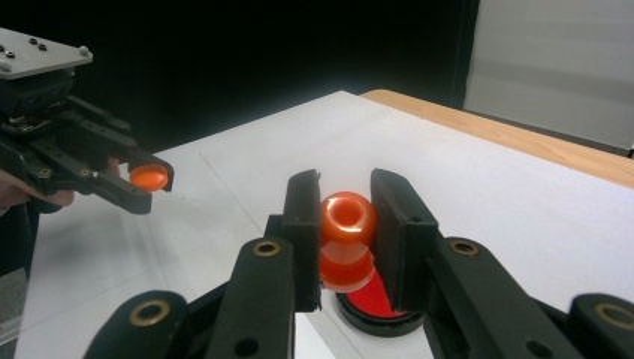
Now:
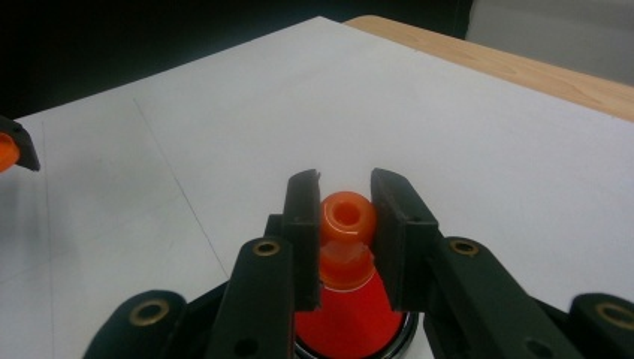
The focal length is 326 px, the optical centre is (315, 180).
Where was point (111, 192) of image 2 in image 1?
[195, 220]
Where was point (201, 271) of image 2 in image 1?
hidden
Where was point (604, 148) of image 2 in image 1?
[564, 190]
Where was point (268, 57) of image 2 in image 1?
[303, 122]
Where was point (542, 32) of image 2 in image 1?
[530, 100]
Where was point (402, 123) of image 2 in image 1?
[414, 172]
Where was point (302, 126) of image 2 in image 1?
[338, 174]
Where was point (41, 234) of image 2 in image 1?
[148, 248]
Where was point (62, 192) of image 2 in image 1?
[156, 220]
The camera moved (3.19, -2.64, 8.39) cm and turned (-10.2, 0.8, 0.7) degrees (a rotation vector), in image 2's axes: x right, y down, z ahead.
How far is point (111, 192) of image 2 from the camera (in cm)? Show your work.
In image 1: (195, 220)
Lens distortion: small
Corrected for the turn = (195, 220) rotated by (10.2, -0.8, -0.7) degrees = (191, 163)
Shift in x = 191 - 111 = 80 px
Pixels from centre = 191 - 315 = -124 px
Depth = (focal length * move right - pixels from centre * move ahead) / shift = (326 * 3.19 - (-124) * 8.39) / 80 = (1039.94 - (-1040.36)) / 80 = 2080.3 / 80 = 26.0 cm
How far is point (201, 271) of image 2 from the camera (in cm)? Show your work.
In image 1: hidden, so can't triangulate
Depth ≈ 19.2 cm
